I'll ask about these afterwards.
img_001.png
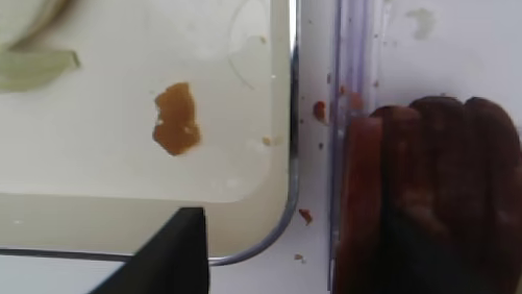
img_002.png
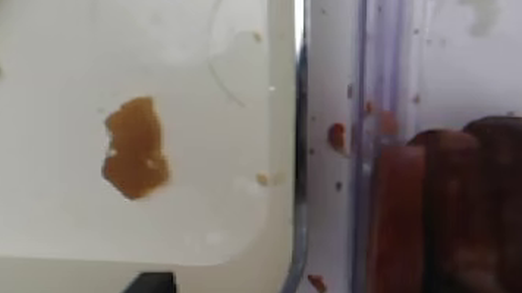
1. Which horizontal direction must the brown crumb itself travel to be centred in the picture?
Right.
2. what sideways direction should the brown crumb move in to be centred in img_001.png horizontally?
Right.
